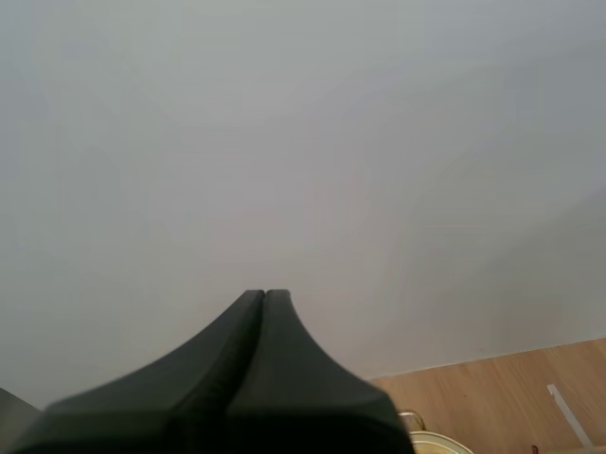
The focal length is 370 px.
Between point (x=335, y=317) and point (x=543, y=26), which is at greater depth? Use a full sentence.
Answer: Of point (x=335, y=317) and point (x=543, y=26), the more remote from the camera is point (x=335, y=317).
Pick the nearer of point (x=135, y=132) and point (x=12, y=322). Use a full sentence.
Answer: Checking point (x=135, y=132) against point (x=12, y=322), the one with less depth is point (x=135, y=132).
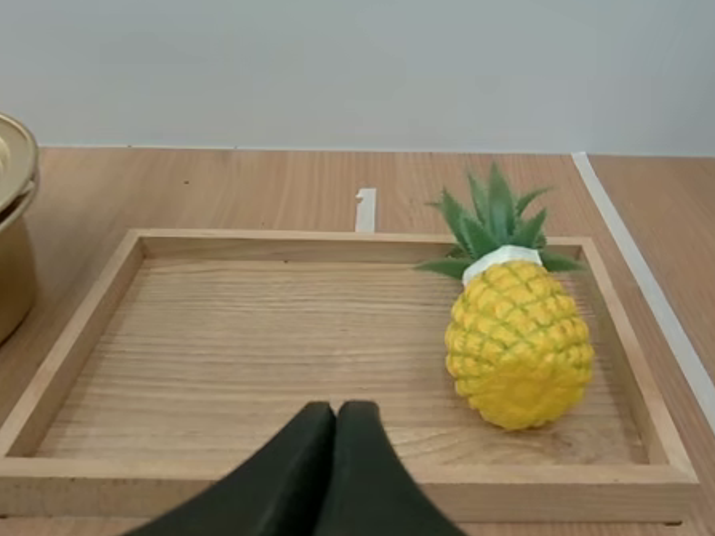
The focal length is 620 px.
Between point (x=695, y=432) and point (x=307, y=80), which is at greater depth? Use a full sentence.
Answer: Of point (x=695, y=432) and point (x=307, y=80), the more remote from the camera is point (x=307, y=80).
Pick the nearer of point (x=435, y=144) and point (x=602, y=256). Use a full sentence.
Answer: Checking point (x=435, y=144) against point (x=602, y=256), the one with less depth is point (x=602, y=256).
